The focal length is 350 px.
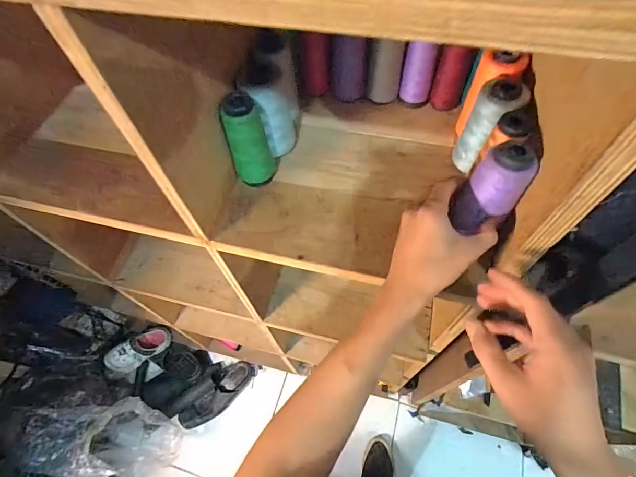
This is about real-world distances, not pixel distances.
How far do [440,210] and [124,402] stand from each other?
1.140m

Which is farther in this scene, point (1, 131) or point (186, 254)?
point (186, 254)

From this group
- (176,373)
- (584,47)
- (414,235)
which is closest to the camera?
(584,47)

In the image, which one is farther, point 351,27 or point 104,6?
point 104,6

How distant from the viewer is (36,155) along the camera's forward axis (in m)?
0.545

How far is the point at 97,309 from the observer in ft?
4.136

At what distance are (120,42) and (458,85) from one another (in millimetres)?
417

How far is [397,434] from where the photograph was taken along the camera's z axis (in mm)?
1184

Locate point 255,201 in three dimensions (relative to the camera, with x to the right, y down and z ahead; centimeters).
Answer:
(-8.0, -4.7, 44.9)

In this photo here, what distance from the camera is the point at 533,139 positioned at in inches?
13.45

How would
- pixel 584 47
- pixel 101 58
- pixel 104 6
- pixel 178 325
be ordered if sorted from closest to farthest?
pixel 584 47, pixel 104 6, pixel 101 58, pixel 178 325

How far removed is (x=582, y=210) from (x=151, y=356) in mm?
1363

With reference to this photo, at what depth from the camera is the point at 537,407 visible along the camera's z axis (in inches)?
9.88

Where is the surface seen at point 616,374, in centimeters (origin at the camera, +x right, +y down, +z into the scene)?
(51.9, 23.7, 61.4)

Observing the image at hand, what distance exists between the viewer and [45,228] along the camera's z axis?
604 mm

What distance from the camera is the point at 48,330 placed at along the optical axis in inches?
44.54

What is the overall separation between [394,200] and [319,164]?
113 mm

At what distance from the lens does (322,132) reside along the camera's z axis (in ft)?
1.651

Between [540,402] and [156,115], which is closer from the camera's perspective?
[540,402]

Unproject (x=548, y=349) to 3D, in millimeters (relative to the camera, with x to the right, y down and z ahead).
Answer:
(167, 81, 256)

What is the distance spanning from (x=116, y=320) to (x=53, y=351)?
0.279m

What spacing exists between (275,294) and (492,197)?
48.8 cm

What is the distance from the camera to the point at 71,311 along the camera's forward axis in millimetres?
1189
